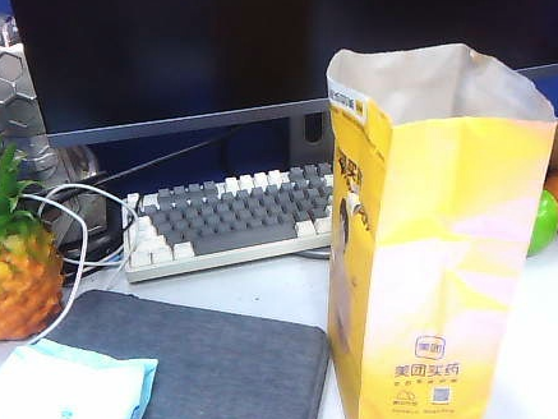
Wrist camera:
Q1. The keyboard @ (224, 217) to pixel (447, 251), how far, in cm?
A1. About 38.2 centimeters.

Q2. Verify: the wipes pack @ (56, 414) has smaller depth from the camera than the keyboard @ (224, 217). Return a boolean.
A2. True

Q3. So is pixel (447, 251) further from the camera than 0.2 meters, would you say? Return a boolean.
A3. True

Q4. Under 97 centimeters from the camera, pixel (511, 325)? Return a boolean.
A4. True

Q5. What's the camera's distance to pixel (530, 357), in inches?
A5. About 21.4 inches.

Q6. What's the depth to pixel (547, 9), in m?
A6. About 0.651 meters.

